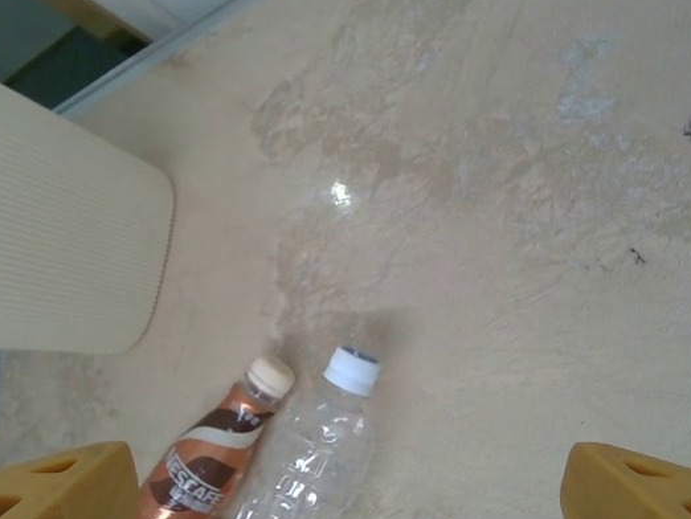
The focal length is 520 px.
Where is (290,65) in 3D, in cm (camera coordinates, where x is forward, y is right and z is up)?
(47.9, -5.0, 17.6)

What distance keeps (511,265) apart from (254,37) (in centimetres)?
36.1

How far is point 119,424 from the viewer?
49.6 centimetres

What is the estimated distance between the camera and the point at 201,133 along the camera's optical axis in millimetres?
535

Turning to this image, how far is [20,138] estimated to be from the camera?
40.5 centimetres

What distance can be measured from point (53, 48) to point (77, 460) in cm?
376.7

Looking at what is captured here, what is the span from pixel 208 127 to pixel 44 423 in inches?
14.93

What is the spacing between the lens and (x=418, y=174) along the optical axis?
1.204ft

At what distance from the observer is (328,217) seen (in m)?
0.406

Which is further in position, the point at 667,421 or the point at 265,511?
the point at 265,511

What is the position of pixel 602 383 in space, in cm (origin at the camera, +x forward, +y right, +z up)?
(26.7, 13.4, -6.4)

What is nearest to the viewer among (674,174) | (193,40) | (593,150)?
(674,174)

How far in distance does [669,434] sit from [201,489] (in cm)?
28.5

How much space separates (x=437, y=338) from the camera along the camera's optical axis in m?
0.327

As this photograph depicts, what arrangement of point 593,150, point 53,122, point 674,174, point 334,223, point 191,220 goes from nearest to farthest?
point 674,174 < point 593,150 < point 334,223 < point 53,122 < point 191,220

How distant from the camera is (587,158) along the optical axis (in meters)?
0.302

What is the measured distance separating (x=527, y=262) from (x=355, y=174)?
0.502ft

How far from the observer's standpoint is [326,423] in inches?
13.48

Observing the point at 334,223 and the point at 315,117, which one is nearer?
the point at 334,223

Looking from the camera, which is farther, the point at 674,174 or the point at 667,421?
the point at 674,174

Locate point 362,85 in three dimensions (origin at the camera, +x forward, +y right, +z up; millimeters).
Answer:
(420, 13, 138)

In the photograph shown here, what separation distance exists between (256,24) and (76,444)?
467mm

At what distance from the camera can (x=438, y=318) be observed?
330 mm
